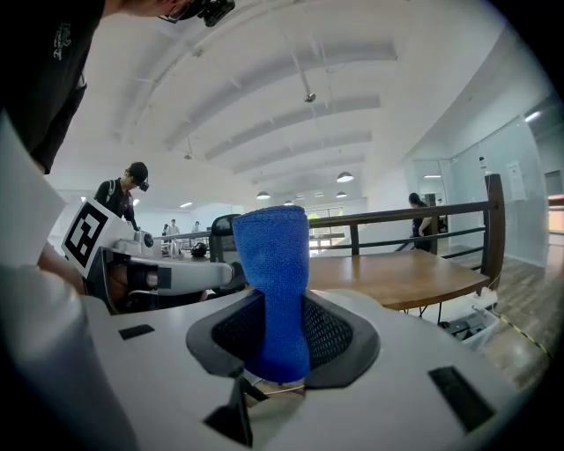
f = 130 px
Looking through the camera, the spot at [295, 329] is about 9.1 cm away.
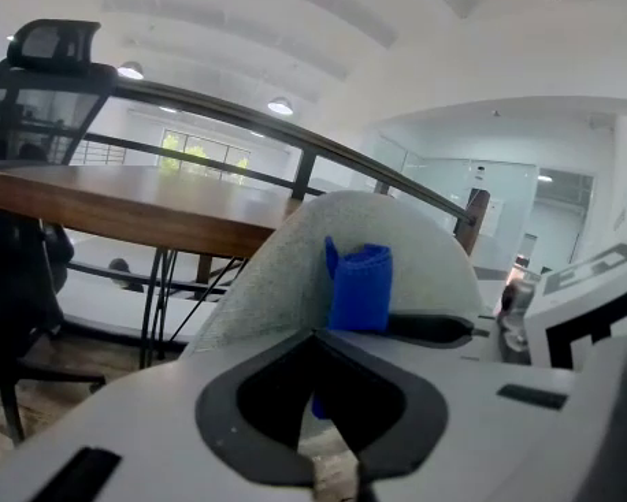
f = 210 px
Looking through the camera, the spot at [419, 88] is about 195.3 cm away.
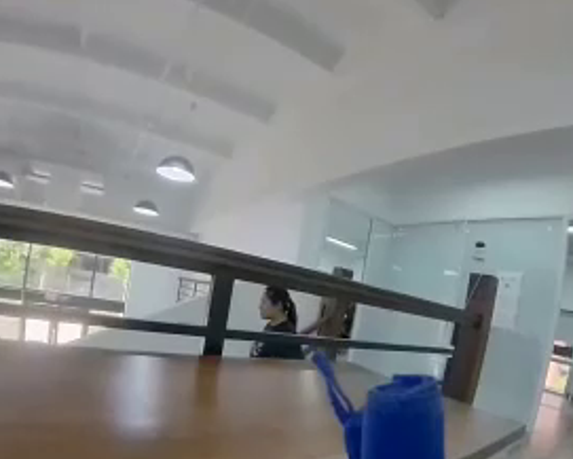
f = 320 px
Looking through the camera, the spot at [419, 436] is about 10.5 cm away.
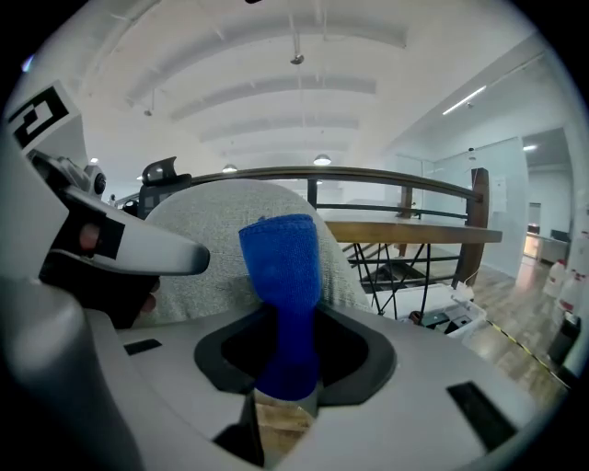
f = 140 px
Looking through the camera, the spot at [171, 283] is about 13.9 cm away.
